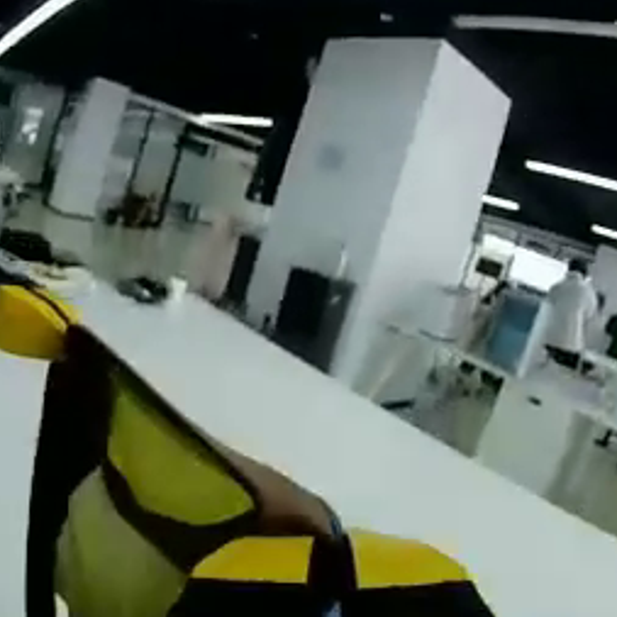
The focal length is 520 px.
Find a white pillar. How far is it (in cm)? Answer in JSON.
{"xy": [376, 208], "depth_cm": 307.1}
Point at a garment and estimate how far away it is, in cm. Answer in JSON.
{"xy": [571, 301], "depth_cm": 415.0}
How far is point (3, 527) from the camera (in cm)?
50.0
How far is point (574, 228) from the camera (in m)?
6.564
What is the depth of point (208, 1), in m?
3.596
